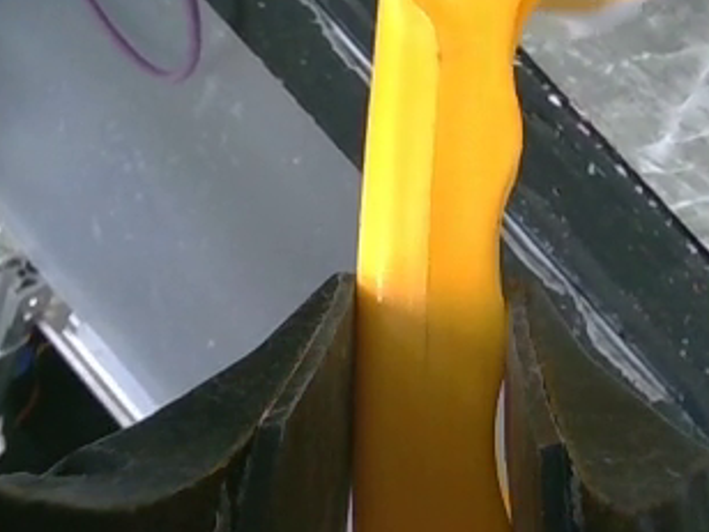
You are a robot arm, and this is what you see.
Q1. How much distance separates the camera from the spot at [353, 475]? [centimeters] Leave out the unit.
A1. 12.6

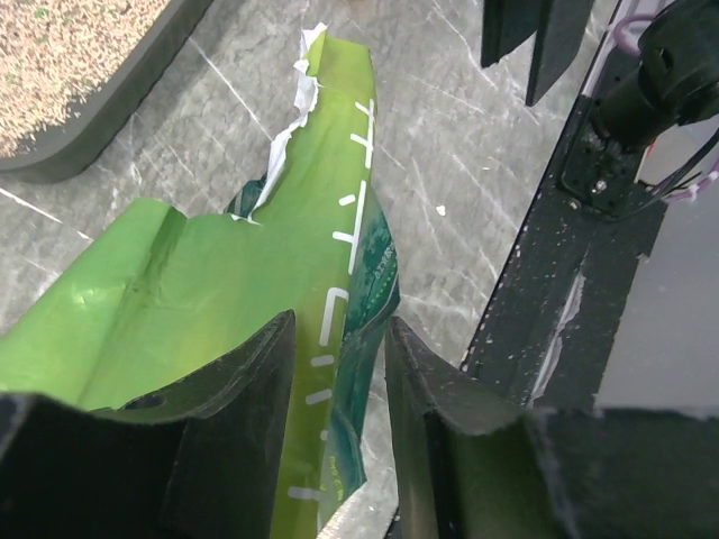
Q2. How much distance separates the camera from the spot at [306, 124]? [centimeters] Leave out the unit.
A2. 18.3

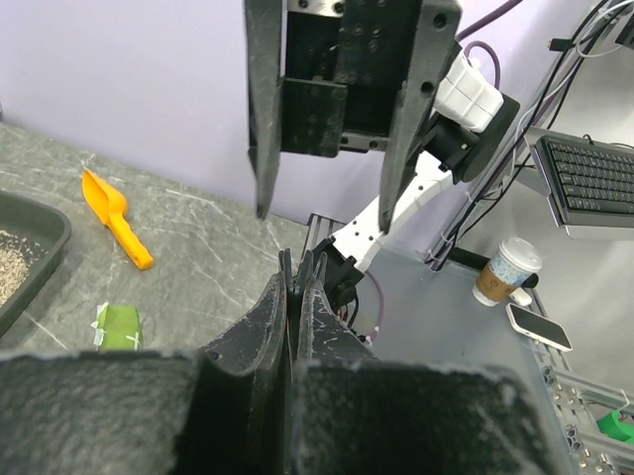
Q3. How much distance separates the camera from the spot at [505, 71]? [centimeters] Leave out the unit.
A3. 67.6

